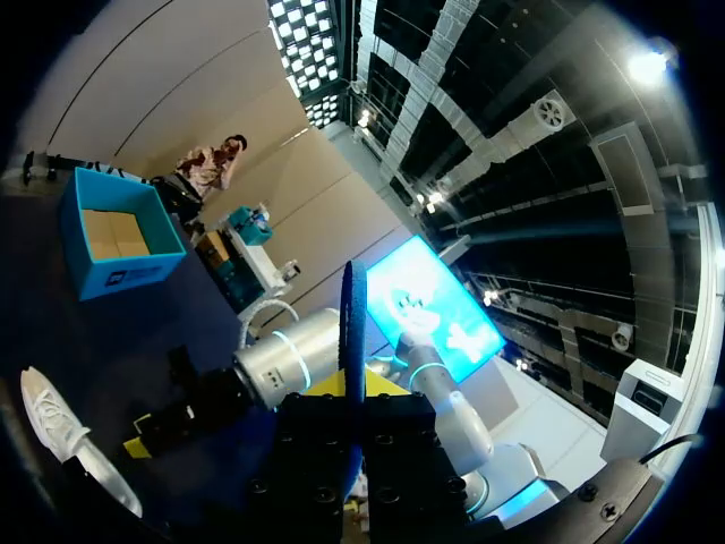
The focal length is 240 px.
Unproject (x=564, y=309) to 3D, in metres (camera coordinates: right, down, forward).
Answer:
(4.555, 0.716, 3.864)

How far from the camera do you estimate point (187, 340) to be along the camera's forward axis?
0.56 meters

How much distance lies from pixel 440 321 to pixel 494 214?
13.482 ft

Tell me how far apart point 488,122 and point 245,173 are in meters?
3.69

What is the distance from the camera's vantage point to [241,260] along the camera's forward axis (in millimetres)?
1873

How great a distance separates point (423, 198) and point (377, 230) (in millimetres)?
4554

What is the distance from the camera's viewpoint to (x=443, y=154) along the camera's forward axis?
4.48m

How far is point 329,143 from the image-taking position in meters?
2.36

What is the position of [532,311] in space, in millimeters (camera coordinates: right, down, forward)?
(4492, 866, 5024)

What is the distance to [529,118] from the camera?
6.792 ft

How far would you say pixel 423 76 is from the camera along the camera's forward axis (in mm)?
2940

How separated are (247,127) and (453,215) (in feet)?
17.22

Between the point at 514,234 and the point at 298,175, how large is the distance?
408.4 centimetres

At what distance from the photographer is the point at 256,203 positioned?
7.594 feet

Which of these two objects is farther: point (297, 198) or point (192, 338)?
point (297, 198)

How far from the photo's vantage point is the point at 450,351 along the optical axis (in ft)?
4.81

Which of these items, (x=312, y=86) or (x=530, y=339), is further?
(x=530, y=339)

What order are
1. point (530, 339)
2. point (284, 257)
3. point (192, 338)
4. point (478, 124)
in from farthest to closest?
point (530, 339), point (478, 124), point (284, 257), point (192, 338)

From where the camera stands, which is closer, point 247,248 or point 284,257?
point 247,248

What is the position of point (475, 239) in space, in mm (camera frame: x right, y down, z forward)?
(2742, -909, 5215)

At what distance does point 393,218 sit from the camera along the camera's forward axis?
2232mm

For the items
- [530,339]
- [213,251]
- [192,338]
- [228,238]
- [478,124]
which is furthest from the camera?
[530,339]

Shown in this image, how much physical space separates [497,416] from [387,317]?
1.85 meters
